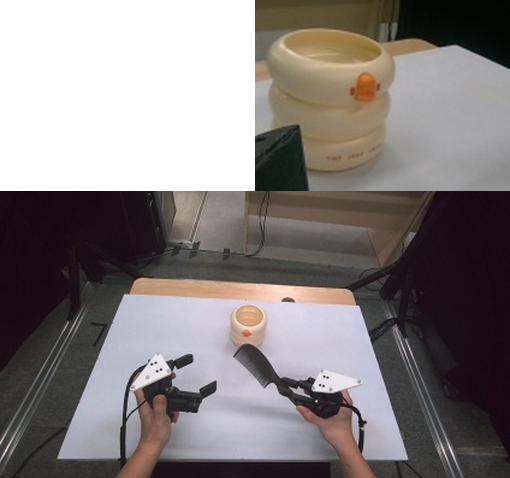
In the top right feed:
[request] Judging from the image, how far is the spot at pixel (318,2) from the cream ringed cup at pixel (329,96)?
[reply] ~1608 millimeters
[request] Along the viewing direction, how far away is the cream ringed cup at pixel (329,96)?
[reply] 265 millimeters.
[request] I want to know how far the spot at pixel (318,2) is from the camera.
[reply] Estimated at 1786 millimeters.
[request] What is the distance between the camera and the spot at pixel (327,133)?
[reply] The spot at pixel (327,133) sits about 281 millimeters away.
